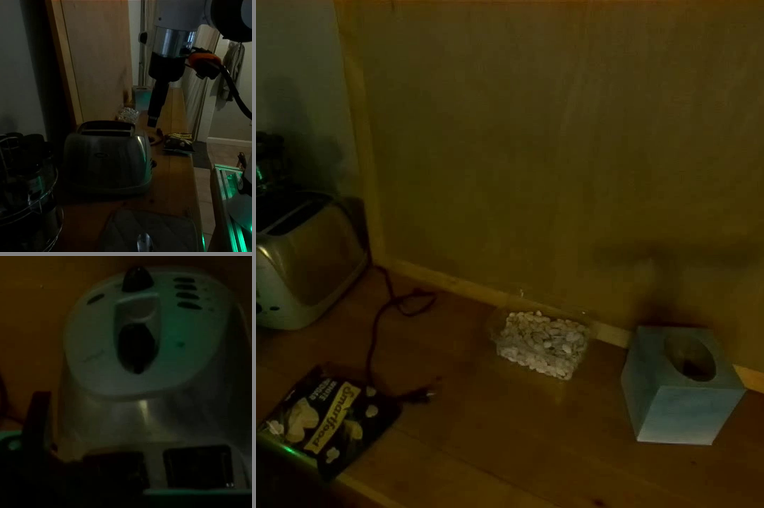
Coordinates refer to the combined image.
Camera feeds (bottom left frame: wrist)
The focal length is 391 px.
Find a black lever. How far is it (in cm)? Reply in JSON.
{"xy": [137, 348], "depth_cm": 22.1}
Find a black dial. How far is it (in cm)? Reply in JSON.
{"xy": [137, 280], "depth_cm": 29.2}
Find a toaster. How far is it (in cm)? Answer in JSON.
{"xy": [94, 358], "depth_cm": 24.5}
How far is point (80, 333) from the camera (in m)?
0.280
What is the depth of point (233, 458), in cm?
22.7
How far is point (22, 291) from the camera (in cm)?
38.6
